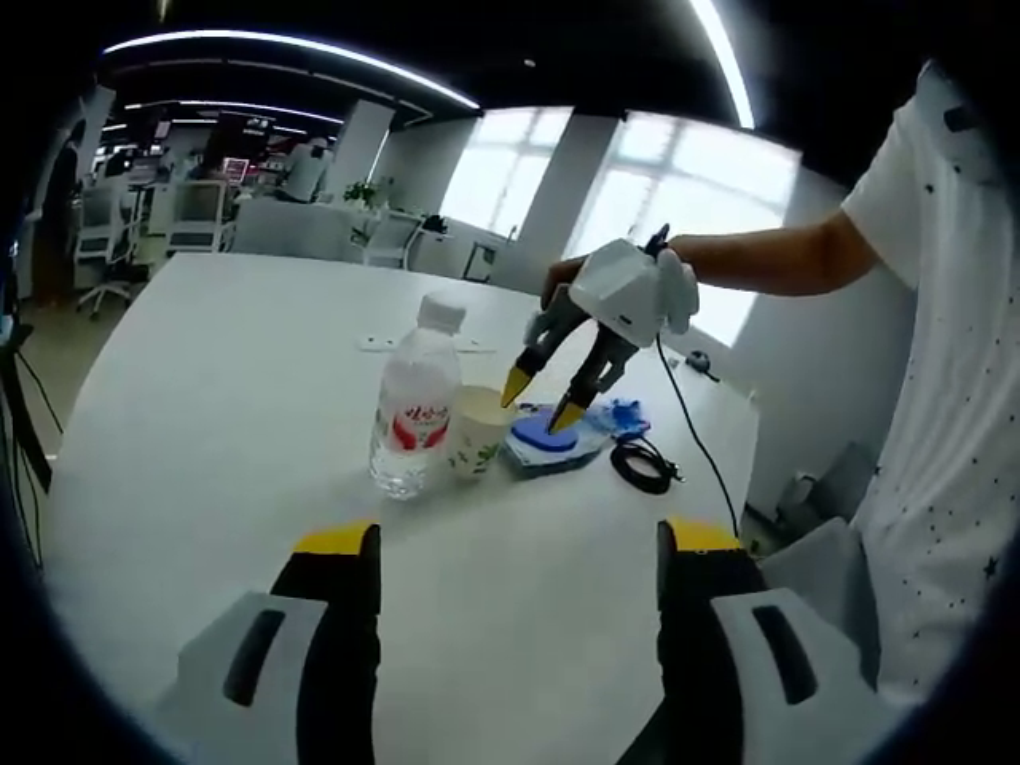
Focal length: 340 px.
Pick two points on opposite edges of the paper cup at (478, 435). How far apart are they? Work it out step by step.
Actual size ≈ 9.4 cm
Edges: (470, 478), (489, 389)
Size in the image = √((489 - 470)² + (478 - 389)²) = 91 px
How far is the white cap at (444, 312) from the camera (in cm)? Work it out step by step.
Actual size ≈ 3.1 cm
Edges: (420, 306), (463, 318)
Size in the image = √((463 - 420)² + (318 - 306)²) = 45 px
Distance = focal length × actual size / size in the image = 340 × 3.1 / 45 = 23.4 cm
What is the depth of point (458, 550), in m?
0.249
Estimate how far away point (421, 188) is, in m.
4.549
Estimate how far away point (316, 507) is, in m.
0.222
